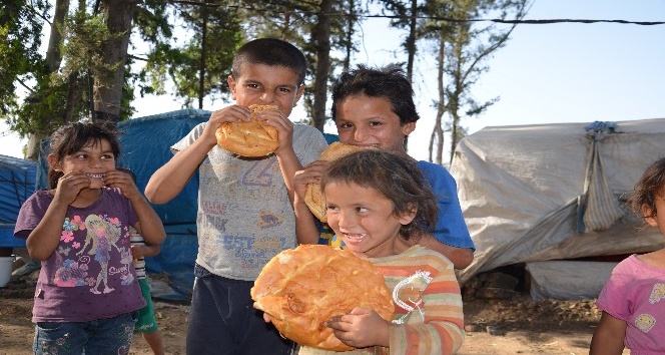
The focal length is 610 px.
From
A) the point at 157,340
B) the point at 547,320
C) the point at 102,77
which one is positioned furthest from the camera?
the point at 102,77

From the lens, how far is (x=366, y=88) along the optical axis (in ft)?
8.11

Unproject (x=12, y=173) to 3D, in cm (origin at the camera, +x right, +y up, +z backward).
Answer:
(-626, 7, -1189)

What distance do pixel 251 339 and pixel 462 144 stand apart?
7037 mm

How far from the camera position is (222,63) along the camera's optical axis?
2127 cm

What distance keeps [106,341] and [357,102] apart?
1.76 meters

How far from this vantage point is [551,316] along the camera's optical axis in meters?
8.02

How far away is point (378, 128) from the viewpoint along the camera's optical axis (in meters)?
2.43

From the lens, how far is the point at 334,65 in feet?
82.4

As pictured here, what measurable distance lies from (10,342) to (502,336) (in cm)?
539

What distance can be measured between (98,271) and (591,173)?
7.18 m

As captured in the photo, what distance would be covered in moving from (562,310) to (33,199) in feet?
23.0

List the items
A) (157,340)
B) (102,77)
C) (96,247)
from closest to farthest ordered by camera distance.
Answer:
1. (96,247)
2. (157,340)
3. (102,77)

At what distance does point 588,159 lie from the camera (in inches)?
333

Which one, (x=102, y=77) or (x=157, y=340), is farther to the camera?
(x=102, y=77)

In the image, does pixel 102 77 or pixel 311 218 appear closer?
pixel 311 218

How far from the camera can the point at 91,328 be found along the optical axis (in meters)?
3.00

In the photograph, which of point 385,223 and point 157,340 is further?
point 157,340

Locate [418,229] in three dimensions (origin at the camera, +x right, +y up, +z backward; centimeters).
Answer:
(29, -18, -208)

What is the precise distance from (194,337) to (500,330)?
18.9 ft

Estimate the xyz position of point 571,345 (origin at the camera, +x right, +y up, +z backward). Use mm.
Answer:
(2725, -1914, -6930)

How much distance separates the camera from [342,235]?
6.24 feet

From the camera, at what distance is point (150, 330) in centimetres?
476
